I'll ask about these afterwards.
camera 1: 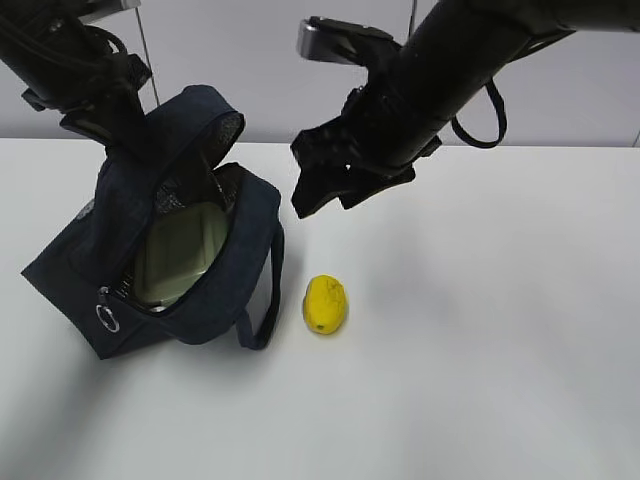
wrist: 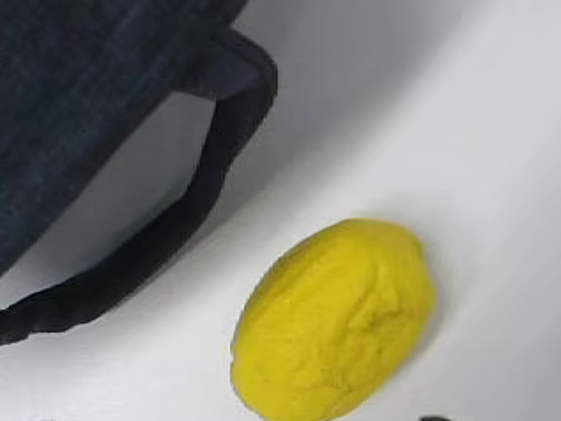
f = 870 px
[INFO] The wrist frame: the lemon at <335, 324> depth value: 23 centimetres
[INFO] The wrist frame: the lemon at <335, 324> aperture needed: 5 centimetres
